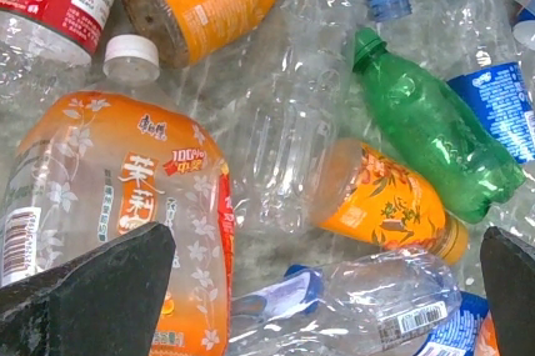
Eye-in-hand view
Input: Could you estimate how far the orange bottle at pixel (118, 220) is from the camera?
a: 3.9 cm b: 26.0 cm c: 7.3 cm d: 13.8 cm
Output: b
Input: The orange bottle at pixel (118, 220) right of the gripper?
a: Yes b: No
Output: b
